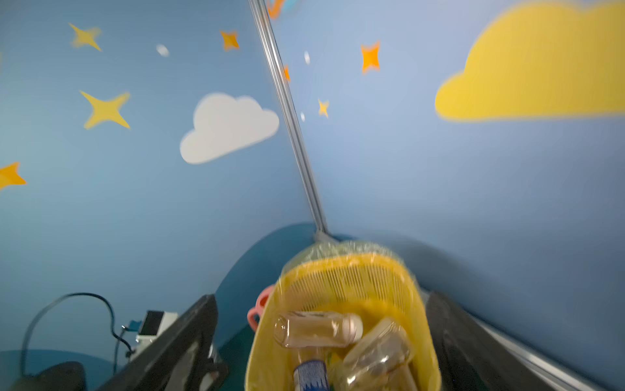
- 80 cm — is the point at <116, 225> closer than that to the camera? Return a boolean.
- true
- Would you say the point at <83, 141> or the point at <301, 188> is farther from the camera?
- the point at <301, 188>
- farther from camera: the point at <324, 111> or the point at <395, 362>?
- the point at <324, 111>
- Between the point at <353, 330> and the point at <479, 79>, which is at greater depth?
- the point at <353, 330>
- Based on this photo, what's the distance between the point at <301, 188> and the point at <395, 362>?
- 54.8 cm
